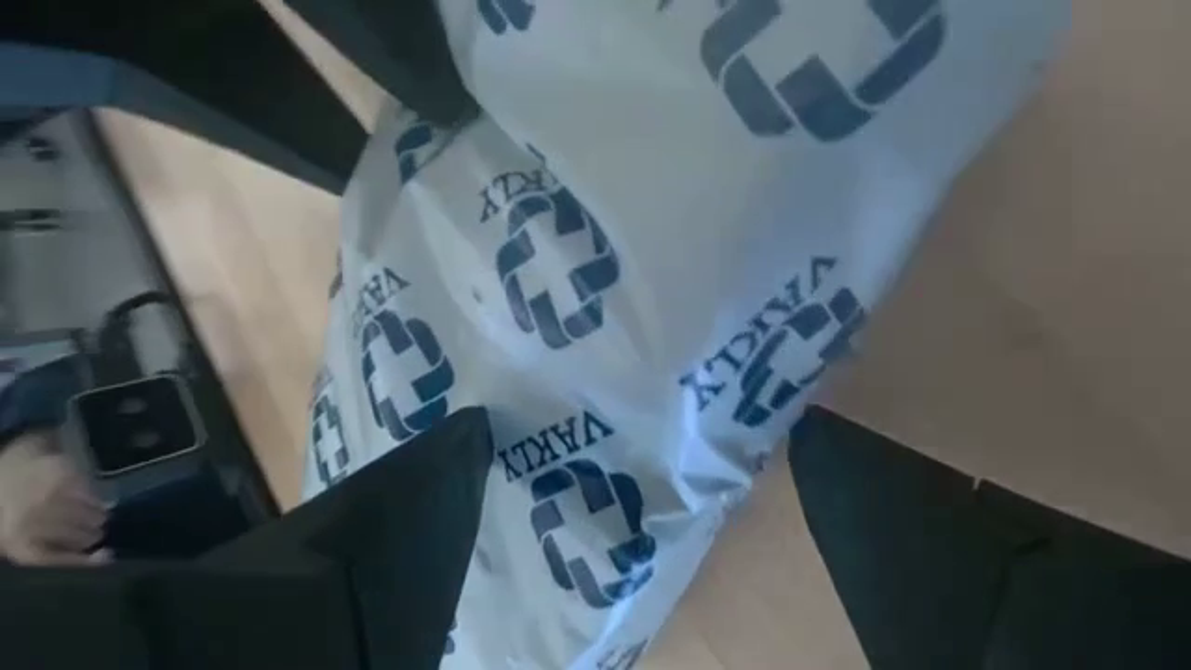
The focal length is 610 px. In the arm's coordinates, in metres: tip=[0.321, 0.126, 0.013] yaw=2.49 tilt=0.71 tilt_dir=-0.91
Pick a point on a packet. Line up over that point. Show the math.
Packet: pixel (708, 224)
Where the gripper would land: (652, 438)
Gap right in the image ≈ 0.016 m
Gap up in the image ≈ 0.039 m
Image right, in the arm's axes = (cos(yaw), sin(yaw)) = (cos(2.49), sin(2.49)) = (-0.795, 0.606)
Image up, in the arm's axes = (-sin(yaw), cos(yaw)) = (-0.606, -0.795)
Move = gap right × image right + gap up × image up = 0.016 × (-0.795, 0.606) + 0.039 × (-0.606, -0.795) = (-0.036, -0.021) m
Goal = tip + move = (0.321, 0.126) + (-0.036, -0.021) = (0.285, 0.105) m
Length of the move = √((-0.036)² + (-0.021)²) = 0.042 m
Lined up before moving (within 0.02 m)? 0.042 ≥ 0.02, so no
